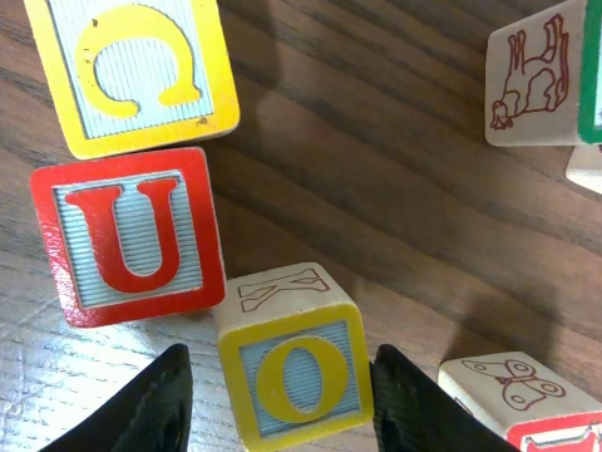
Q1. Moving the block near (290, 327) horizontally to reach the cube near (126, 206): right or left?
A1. left

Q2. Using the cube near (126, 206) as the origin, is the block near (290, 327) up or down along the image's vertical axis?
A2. down

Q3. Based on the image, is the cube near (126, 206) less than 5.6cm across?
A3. yes

